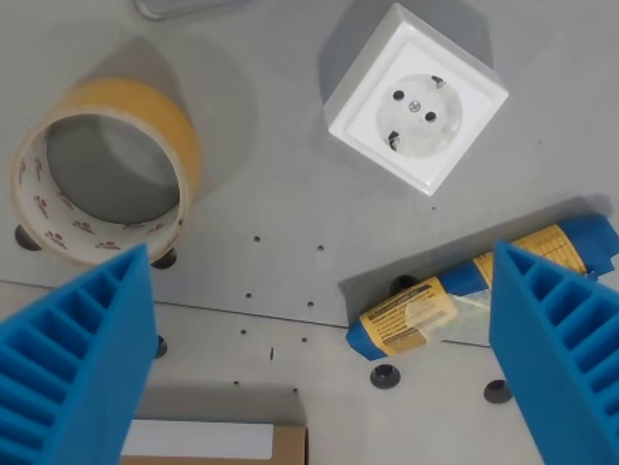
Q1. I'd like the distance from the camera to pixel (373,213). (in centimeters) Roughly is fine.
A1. That's 47 cm.

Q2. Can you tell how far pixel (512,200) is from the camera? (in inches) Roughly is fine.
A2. I'd say 18 in.

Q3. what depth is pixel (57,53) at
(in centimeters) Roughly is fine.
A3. I'd estimate 43 cm.

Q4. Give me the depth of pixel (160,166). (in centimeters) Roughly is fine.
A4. Depth: 46 cm.

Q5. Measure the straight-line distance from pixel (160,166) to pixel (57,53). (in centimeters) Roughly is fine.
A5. Approximately 8 cm.

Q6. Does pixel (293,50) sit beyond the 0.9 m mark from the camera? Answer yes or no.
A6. No.

